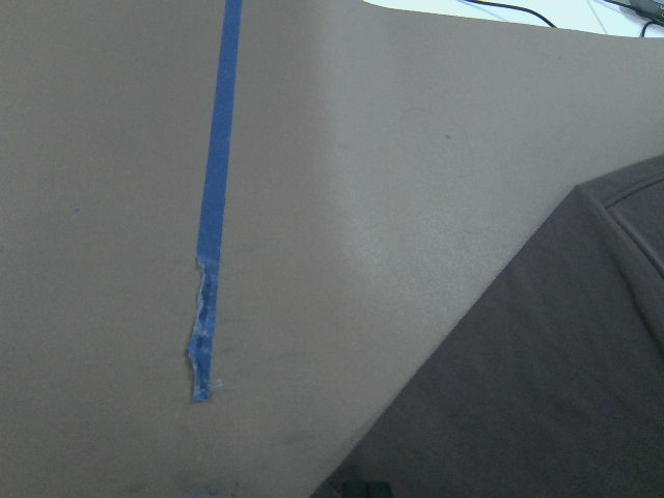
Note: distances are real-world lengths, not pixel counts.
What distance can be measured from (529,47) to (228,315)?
0.274 m

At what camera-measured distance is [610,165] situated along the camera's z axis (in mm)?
273

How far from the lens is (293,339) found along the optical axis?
0.189 metres

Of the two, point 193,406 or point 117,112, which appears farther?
point 117,112

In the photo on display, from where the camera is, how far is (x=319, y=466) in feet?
0.544

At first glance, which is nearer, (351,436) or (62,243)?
(351,436)

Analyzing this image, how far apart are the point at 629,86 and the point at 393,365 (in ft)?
0.869

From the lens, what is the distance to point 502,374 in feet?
0.638

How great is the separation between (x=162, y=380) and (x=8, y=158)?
128 mm

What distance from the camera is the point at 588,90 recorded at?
308 millimetres

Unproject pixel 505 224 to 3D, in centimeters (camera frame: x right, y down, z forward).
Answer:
(8.5, -1.3, 23.7)

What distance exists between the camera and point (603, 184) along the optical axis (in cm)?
26.4

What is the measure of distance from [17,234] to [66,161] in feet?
0.137

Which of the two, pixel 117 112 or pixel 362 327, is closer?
pixel 362 327

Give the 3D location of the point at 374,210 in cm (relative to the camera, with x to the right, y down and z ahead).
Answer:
(2.0, -2.0, 23.0)

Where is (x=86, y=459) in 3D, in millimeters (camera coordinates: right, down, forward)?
(-80, 67, 156)

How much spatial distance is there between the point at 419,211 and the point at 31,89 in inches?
7.89

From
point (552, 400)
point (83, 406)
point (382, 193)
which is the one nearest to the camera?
point (83, 406)

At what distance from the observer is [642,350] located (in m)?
0.211

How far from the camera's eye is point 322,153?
244 millimetres

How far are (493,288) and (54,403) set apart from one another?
7.00 inches

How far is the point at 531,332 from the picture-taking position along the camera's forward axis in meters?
0.207

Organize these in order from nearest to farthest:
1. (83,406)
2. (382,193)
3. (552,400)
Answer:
(83,406) < (552,400) < (382,193)
